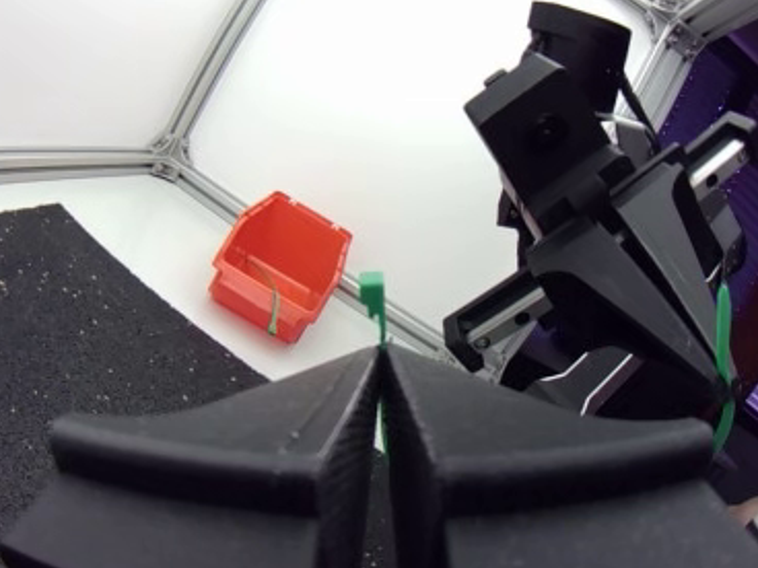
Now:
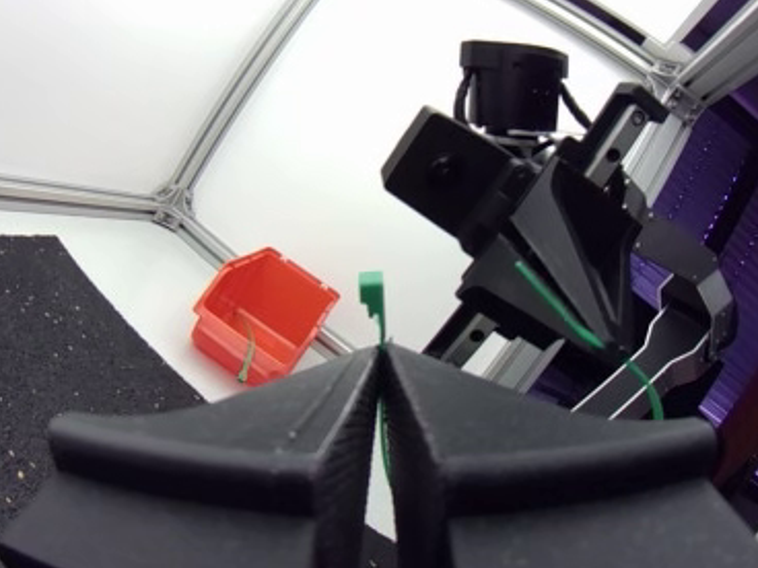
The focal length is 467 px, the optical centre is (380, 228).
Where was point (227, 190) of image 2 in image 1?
[225, 136]
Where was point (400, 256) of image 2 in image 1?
[403, 190]
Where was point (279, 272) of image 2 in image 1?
[289, 216]
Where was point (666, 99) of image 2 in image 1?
[667, 34]
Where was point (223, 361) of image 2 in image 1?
[248, 314]
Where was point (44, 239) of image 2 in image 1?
[48, 209]
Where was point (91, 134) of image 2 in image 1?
[83, 93]
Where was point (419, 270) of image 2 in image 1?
[427, 205]
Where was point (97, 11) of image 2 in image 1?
out of view
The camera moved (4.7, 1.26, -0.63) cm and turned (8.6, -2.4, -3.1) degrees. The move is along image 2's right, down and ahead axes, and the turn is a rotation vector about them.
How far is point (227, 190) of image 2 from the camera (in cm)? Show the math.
Match in image 1: (225, 136)
Lens distortion: too large to triangulate
Estimated depth ≈ 90.5 cm
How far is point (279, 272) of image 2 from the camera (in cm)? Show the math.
Match in image 1: (289, 216)
Lens distortion: small
With the camera's turn undone = (289, 216) rotated by (-8.6, 2.4, 3.1) degrees = (308, 282)
Disparity in x = 308 - 279 = 29 px
Pixels from centre = 308 - 380 = -72 px
Depth = (focal length · move right - pixels from centre · move ahead) / disparity = (467 · 4.7 - (-72) · (-0.63)) / 29 = (2194.9 - 45.36) / 29 = 2149.54 / 29 = 74.1 cm
